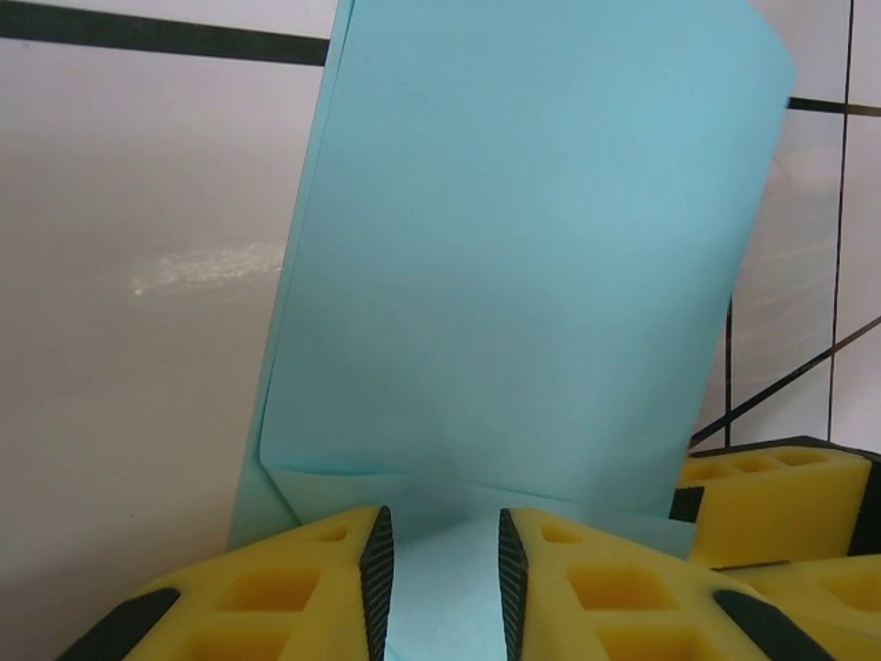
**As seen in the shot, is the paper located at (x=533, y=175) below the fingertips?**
No.

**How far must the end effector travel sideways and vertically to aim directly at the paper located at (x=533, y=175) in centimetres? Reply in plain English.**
1.8 centimetres to the right and 5.2 centimetres up, then it's aligned.

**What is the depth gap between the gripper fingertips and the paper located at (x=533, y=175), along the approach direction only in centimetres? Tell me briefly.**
4.3 centimetres in the pointing direction.

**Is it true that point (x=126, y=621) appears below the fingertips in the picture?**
Yes.

